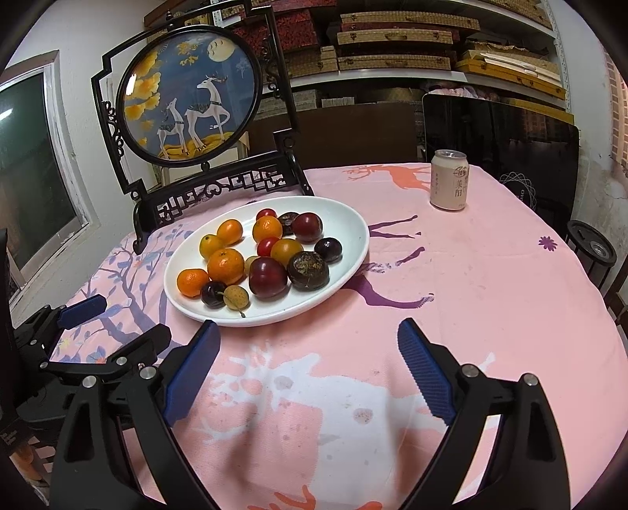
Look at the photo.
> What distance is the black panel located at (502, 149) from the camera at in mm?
Approx. 771 mm
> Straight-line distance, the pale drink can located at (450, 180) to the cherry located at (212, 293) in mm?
Approx. 354 mm
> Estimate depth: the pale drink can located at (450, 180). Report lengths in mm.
Approx. 308 mm
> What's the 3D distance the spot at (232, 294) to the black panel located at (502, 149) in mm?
Approx. 1229 mm
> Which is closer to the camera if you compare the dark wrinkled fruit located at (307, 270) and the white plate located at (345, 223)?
The dark wrinkled fruit
